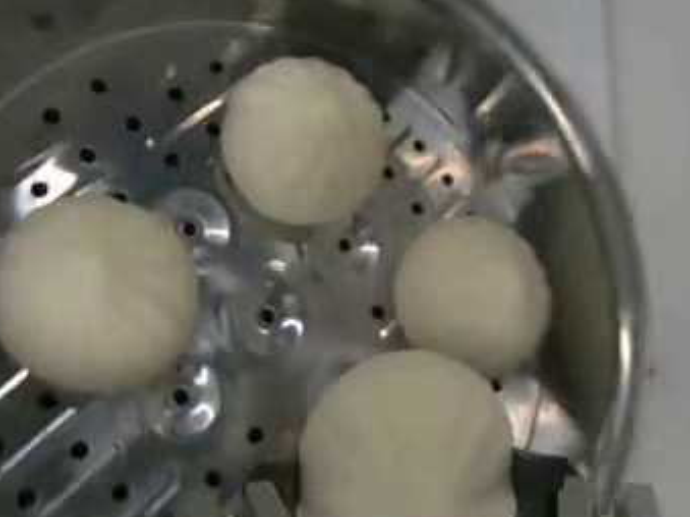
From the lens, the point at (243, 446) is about 280mm away.
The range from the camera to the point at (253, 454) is 281mm.
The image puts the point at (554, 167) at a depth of 311mm.
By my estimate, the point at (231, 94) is 302mm from the camera.
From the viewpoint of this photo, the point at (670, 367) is 509mm away.
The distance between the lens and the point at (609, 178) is 297mm.
